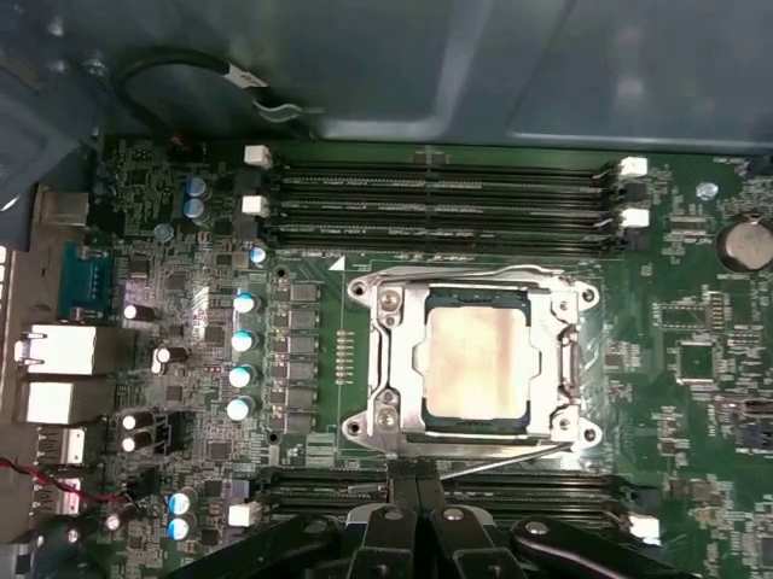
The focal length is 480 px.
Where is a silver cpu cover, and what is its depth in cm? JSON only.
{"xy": [465, 362], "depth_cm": 18.6}
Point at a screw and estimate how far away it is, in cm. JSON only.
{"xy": [707, 189], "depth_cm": 20.0}
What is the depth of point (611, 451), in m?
0.191
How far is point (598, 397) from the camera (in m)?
0.193
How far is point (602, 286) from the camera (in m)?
0.197
